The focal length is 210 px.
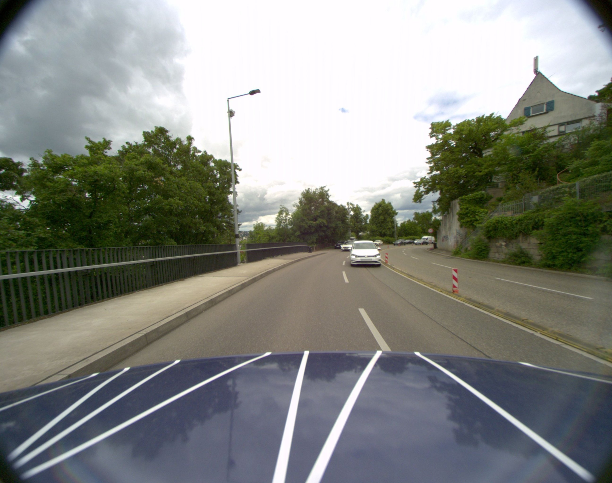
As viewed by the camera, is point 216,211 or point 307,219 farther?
point 307,219

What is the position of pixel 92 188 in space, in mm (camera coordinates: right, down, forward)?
(-6773, -1753, 6790)

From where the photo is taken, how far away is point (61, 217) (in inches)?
282

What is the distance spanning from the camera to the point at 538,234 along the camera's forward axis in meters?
10.4

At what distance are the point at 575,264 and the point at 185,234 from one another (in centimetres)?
1941

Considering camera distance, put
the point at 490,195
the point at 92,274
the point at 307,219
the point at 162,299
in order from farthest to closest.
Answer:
1. the point at 307,219
2. the point at 490,195
3. the point at 162,299
4. the point at 92,274

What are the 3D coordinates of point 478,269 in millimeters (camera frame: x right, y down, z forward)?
(9480, 1445, 11913)

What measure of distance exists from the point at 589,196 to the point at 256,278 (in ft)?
45.6

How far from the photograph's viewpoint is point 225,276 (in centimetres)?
957

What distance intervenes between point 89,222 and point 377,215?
2665 inches

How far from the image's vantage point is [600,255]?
26.0 ft

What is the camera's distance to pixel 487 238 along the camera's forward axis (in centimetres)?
1378

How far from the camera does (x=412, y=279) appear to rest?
8844 millimetres

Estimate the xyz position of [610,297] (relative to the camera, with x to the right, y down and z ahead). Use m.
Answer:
(8.51, 1.51, 6.02)

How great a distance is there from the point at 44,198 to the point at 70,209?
1.97 feet

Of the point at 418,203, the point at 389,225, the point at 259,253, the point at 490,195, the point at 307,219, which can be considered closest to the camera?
the point at 259,253

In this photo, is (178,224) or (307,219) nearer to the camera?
(178,224)

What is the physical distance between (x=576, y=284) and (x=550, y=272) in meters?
1.85

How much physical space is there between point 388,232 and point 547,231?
194 ft

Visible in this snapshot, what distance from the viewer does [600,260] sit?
7.97 metres

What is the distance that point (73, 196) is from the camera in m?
6.46

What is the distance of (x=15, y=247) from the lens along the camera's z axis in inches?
236

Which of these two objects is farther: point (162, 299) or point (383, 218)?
point (383, 218)
